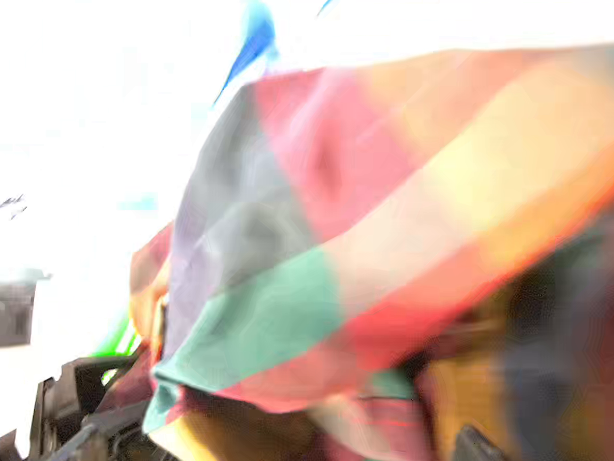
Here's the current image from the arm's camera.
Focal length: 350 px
Tell me if the spot at (108, 359) is farther away than the spot at (45, 438). (yes/no)
Answer: yes
depth of the spot at (119, 434)
Answer: 19.2 centimetres
If I'm looking through this camera, how far away is the spot at (13, 223)?
Answer: 58.5 centimetres
Tell me whether the spot at (131, 425) is closer to the camera than the spot at (295, 163). (yes/no)
Answer: no
How far away from the viewer does the spot at (437, 455) sit?
Answer: 13.9 centimetres
